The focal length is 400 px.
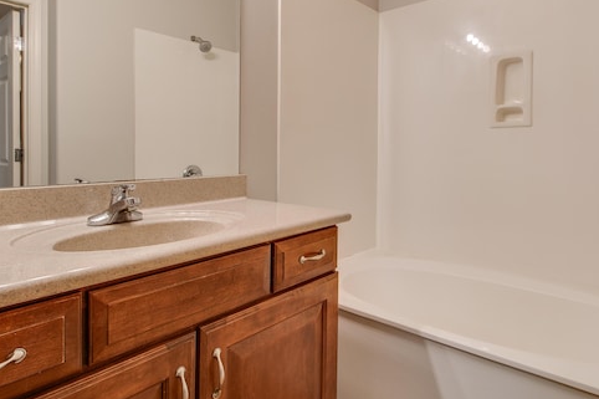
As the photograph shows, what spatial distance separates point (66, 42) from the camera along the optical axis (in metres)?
1.18

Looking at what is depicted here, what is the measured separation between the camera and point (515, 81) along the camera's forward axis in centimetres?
193

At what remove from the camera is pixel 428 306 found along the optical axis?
2.07m

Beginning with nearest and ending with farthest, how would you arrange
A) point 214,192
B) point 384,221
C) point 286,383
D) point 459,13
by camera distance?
point 286,383, point 214,192, point 459,13, point 384,221

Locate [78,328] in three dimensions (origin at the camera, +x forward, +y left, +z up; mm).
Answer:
(685, 363, -213)

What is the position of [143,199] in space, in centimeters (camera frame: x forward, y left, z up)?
(133, 50, 0)

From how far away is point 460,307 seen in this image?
199cm

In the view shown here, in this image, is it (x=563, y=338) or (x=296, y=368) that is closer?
(x=296, y=368)

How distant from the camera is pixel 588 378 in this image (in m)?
1.04

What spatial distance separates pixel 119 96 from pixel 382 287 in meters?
1.50

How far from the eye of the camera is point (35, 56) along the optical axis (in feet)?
3.70

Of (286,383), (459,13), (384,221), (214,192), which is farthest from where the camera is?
(384,221)

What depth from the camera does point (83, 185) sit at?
1.20m

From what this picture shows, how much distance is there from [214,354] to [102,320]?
0.28 meters

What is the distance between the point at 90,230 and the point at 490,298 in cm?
171

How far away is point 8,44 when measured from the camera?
3.55ft

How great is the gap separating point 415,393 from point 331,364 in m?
0.38

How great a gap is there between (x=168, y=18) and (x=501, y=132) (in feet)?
5.21

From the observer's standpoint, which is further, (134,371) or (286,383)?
(286,383)

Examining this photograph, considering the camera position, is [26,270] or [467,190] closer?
[26,270]

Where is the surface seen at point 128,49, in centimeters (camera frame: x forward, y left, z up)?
(133, 56, 49)

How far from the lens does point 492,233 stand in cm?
203

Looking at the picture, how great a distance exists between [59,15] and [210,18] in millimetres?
562
